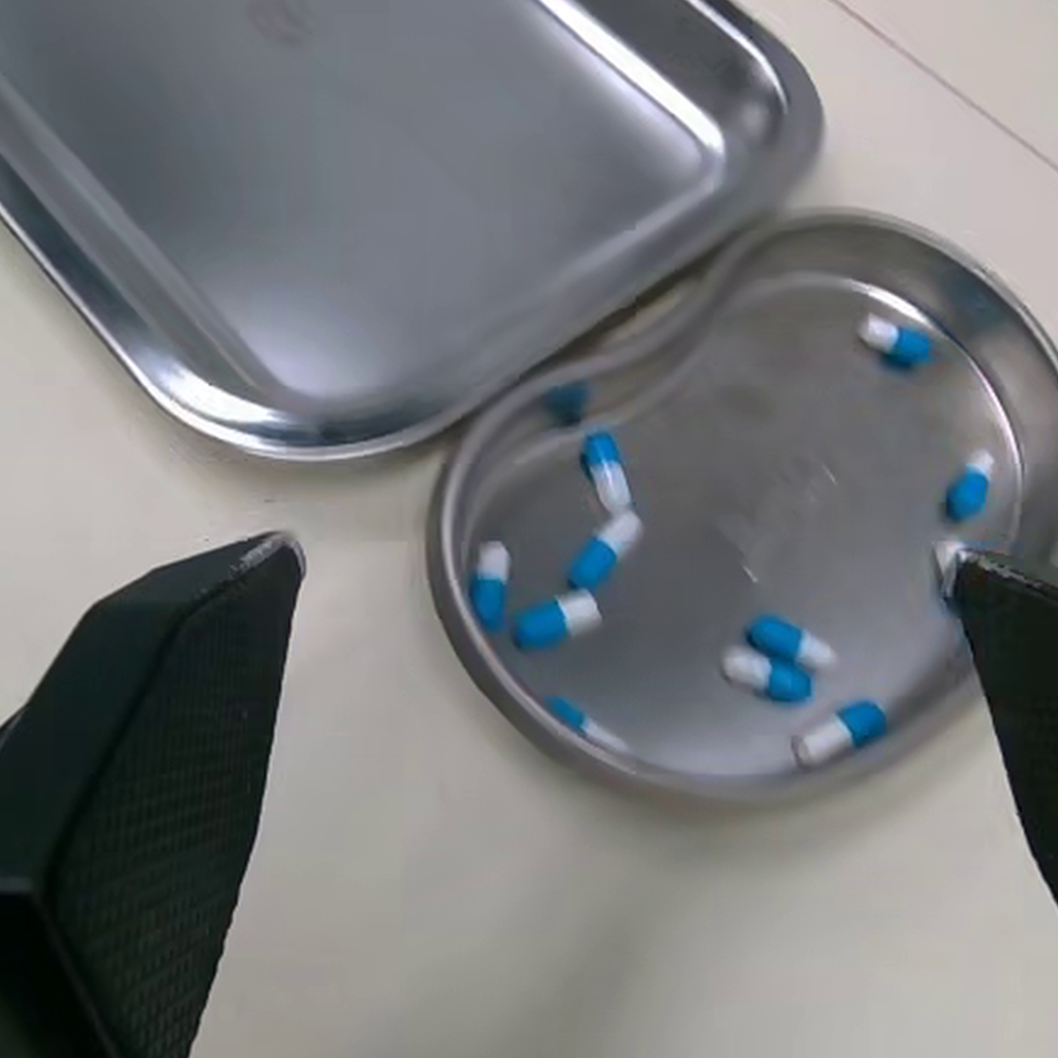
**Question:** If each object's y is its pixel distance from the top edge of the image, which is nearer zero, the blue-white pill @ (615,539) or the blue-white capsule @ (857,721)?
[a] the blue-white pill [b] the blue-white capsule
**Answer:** a

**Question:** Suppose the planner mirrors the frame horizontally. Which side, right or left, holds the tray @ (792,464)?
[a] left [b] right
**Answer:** a

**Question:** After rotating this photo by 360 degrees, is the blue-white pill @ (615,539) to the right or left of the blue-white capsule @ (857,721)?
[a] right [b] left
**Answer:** b

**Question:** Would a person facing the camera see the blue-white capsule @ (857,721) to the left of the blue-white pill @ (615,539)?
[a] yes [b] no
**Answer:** a

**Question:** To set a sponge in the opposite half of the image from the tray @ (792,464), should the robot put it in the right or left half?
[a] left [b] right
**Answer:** a

